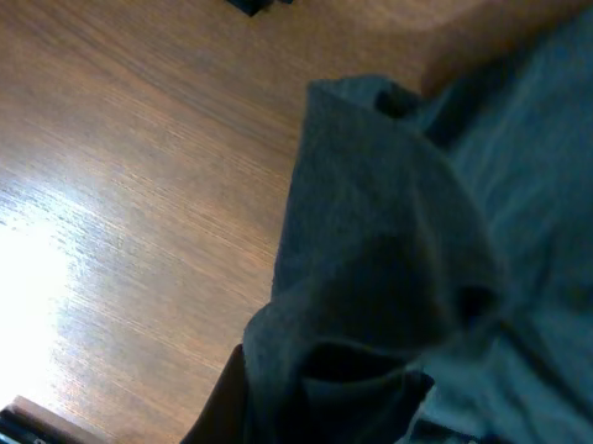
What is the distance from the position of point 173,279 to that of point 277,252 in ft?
0.278

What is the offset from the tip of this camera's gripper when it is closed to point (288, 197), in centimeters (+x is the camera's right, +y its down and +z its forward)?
(0.3, -5.1, 18.7)

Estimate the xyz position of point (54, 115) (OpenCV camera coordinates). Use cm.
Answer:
(-17.8, -7.9, 28.0)

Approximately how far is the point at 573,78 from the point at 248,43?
201 mm

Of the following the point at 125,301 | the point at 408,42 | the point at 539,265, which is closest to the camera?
the point at 408,42

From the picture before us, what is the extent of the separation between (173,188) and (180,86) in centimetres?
7.1

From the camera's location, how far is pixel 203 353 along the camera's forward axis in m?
0.318

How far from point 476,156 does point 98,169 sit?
264 mm

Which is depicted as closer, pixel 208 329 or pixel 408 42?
pixel 408 42

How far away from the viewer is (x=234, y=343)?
1.031ft

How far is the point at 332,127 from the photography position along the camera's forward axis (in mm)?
268

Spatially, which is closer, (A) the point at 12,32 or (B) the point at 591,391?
(A) the point at 12,32

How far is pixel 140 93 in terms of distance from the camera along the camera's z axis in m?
0.273

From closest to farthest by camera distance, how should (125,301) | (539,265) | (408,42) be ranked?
(408,42)
(539,265)
(125,301)

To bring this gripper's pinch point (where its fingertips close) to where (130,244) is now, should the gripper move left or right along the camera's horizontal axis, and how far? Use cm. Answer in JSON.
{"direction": "left", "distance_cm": 12.0}

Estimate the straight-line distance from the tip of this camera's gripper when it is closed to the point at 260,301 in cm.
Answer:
21.2

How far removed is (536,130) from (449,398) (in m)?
0.197

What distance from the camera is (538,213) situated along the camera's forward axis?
27.6 cm

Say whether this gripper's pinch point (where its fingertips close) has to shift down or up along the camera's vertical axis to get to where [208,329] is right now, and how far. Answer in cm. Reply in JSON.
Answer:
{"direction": "down", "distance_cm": 5.2}

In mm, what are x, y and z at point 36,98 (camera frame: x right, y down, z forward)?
(-191, -91, 278)

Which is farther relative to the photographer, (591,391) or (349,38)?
(591,391)

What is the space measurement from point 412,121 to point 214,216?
0.492 feet

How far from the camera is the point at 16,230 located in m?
0.303

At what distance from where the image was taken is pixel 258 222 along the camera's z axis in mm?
290

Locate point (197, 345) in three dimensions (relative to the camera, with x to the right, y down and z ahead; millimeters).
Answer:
(-80, 100, 317)

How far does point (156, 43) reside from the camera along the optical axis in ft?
0.871

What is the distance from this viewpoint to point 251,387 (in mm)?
70
